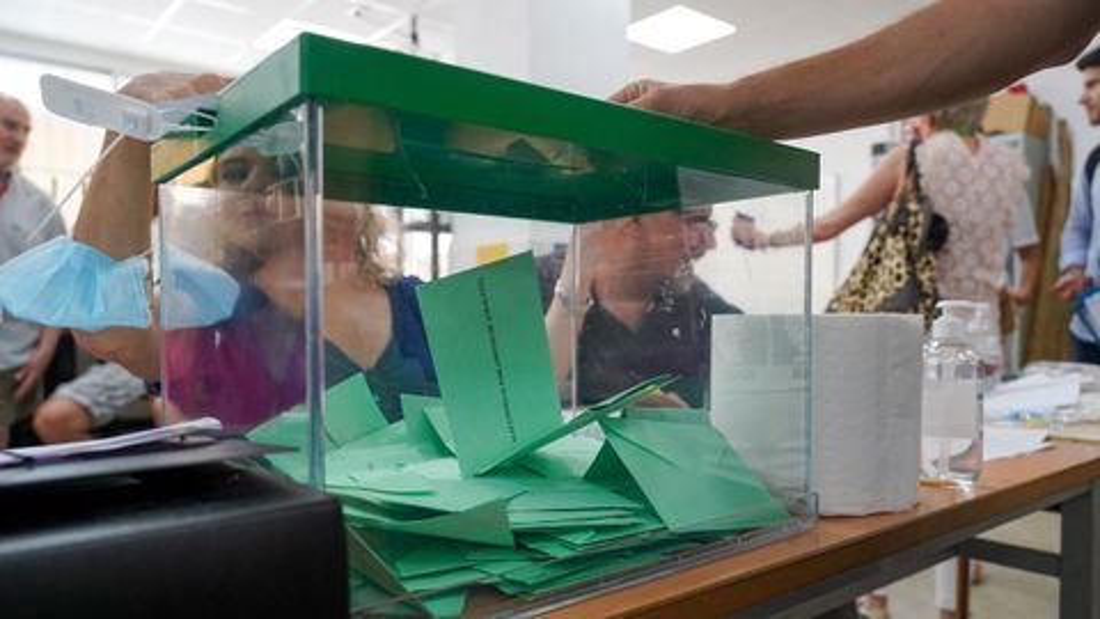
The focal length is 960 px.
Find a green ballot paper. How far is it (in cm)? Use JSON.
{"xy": [500, 365], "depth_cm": 80.2}
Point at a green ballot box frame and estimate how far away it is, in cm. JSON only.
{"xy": [470, 136], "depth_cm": 72.4}
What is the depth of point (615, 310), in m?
1.17
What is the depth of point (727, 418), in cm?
90.7
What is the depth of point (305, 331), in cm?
62.9
